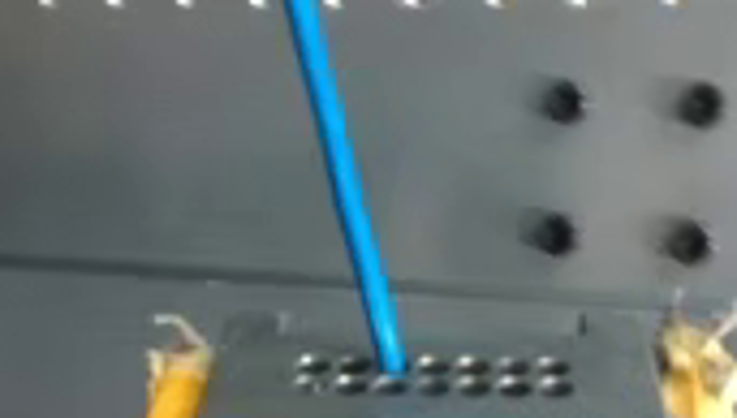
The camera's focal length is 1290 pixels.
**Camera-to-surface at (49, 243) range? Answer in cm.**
Approximately 35.2 cm

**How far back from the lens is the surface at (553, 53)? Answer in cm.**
Approximately 29.7 cm

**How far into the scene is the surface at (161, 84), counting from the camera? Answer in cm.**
Approximately 33.5 cm

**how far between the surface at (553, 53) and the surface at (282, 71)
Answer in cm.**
Approximately 6.8 cm

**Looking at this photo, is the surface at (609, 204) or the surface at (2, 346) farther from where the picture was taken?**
The surface at (2, 346)

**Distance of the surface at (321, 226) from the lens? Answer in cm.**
Approximately 32.2 cm

